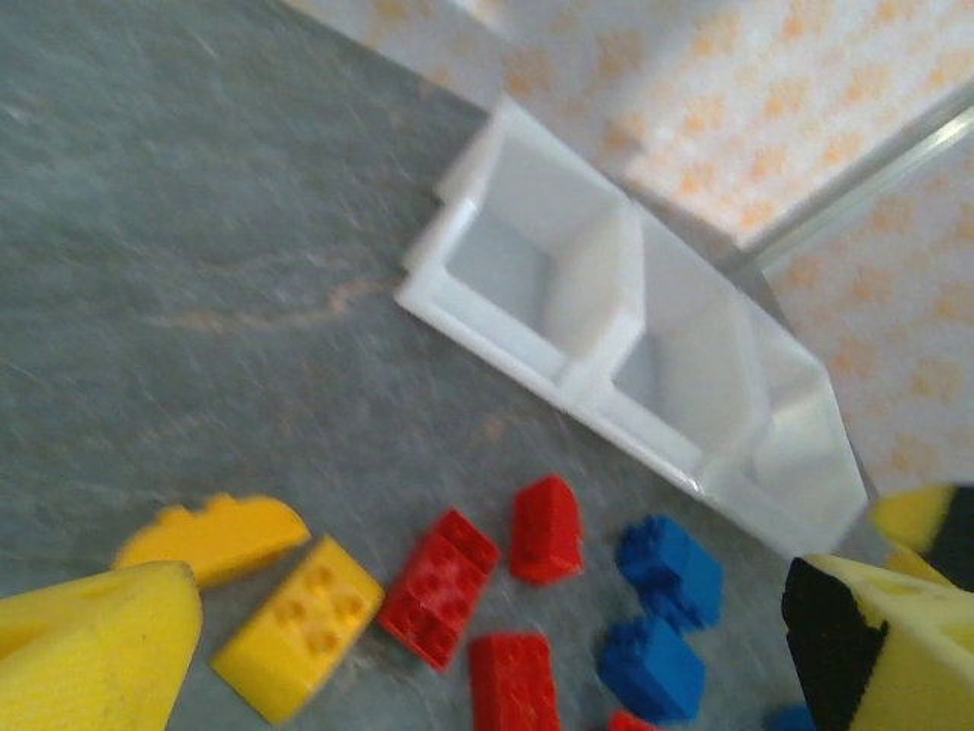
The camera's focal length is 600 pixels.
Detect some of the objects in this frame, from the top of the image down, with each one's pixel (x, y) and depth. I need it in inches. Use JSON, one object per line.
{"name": "white plastic compartment tray", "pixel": [533, 261], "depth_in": 18.4}
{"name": "yellow toy block", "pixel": [913, 520], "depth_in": 10.4}
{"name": "red toy block", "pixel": [547, 536], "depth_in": 11.5}
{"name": "yellow toy block", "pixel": [229, 538], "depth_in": 7.9}
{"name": "blue toy block", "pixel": [674, 579], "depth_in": 13.2}
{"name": "red toy block", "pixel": [434, 599], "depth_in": 9.9}
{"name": "yellow toy block", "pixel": [289, 649], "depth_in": 8.1}
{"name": "blue toy block", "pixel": [650, 669], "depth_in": 11.2}
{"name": "red toy block", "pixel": [513, 687], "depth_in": 9.8}

